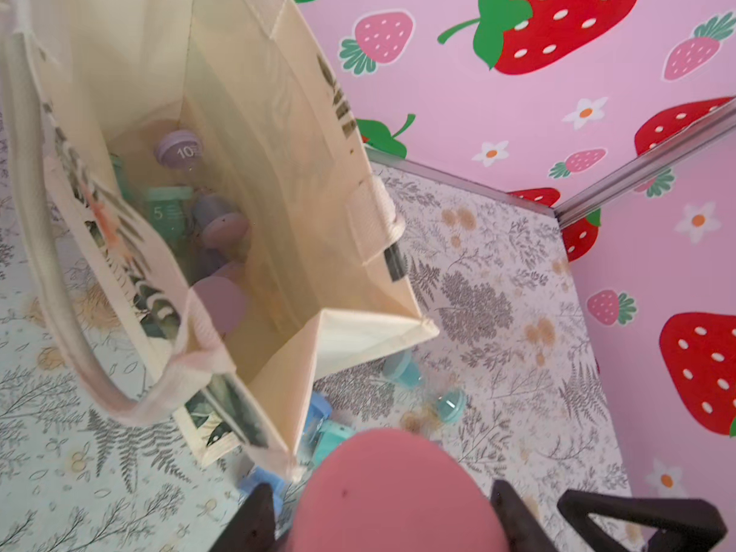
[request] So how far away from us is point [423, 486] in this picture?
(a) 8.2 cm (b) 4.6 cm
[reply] (a)
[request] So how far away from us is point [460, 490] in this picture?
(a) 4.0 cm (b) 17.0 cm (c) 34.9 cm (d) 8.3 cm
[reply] (d)
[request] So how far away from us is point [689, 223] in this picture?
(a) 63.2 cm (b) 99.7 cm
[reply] (a)
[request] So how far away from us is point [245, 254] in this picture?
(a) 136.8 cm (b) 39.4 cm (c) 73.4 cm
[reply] (b)
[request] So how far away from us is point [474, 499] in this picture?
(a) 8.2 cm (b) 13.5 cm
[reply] (a)
